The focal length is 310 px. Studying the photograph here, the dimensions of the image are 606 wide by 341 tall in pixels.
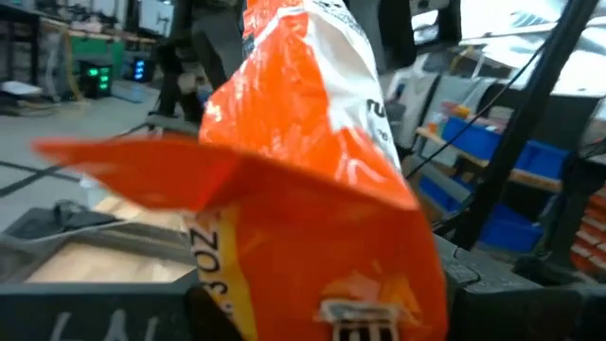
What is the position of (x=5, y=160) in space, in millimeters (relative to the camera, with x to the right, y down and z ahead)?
(-2139, -93, 2164)

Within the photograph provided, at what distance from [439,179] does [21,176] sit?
3.230 metres

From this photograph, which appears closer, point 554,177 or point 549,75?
point 549,75

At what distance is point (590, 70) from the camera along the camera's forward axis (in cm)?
324.4

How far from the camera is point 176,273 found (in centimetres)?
53.5

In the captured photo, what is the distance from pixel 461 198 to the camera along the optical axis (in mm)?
2420

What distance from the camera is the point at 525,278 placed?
69.8cm

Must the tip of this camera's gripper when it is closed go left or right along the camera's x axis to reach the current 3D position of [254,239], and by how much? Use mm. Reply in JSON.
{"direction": "left", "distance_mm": 19}

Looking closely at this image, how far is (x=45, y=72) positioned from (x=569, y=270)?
4.559 metres

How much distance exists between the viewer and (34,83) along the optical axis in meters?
3.337

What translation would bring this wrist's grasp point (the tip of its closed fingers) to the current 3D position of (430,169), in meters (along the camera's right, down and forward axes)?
(1.218, -0.064, 2.904)

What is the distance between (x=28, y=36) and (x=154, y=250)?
13.021ft

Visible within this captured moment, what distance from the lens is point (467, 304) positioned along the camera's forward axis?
5.6 cm

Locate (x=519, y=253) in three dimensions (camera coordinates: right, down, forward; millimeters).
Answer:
(1651, 616, 2344)

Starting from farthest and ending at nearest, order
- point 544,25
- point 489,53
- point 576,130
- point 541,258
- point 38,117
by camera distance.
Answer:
point 489,53 → point 544,25 → point 38,117 → point 576,130 → point 541,258

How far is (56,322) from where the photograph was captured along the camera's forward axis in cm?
3.6

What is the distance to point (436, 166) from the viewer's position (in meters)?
3.169

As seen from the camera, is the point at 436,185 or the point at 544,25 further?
the point at 544,25

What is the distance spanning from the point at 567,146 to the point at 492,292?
337.2 centimetres

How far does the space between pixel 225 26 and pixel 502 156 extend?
0.559m

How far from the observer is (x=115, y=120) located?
3553mm

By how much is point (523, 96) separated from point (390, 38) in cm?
49.4

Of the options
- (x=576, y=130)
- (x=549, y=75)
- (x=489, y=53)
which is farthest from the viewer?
(x=489, y=53)

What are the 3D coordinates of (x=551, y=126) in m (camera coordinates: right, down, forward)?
(2.239, -0.429, 2.761)

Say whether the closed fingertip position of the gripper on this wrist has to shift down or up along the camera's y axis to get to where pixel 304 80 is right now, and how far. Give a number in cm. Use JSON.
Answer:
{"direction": "up", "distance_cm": 3.8}

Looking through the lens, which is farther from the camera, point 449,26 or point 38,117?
point 38,117

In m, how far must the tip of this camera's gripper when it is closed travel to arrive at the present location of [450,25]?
0.152
